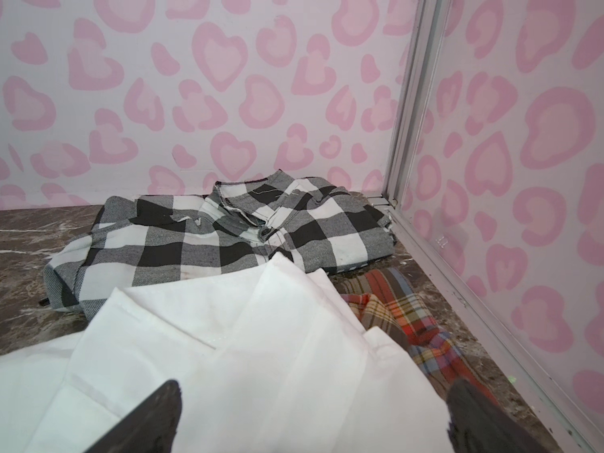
**Question:** Is the plaid cloth at pixel <405, 317> right of the gripper or left of it?
**Answer:** right

